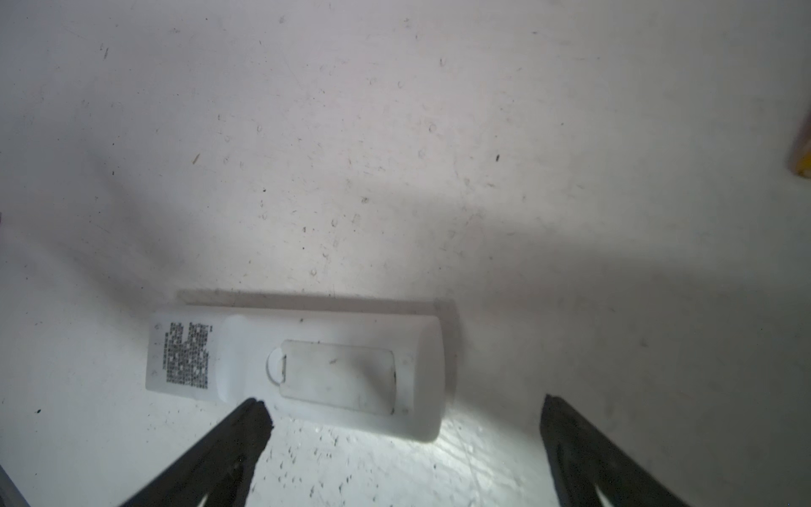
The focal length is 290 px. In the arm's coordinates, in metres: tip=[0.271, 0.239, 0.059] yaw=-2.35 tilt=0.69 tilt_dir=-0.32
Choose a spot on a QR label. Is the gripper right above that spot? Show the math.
QR label: at (184, 354)
Going straight down, the gripper lands at: (422, 387)
Error right in the image ≈ -0.144 m
Error up in the image ≈ 0.002 m
Image right, in the arm's axes = (cos(yaw), sin(yaw)) = (cos(-2.35), sin(-2.35)) = (-0.703, -0.711)
Image up, in the arm's axes = (-sin(yaw), cos(yaw)) = (0.711, -0.703)
Move = error right × image right + error up × image up = -0.144 × (-0.703, -0.711) + 0.002 × (0.711, -0.703) = (0.103, 0.101) m
Goal = tip + move = (0.271, 0.239) + (0.103, 0.101) = (0.374, 0.340) m
Length of the move = √(0.103² + 0.101²) = 0.144 m
Lined up (within 0.02 m)? 0.144 ≥ 0.02, so no
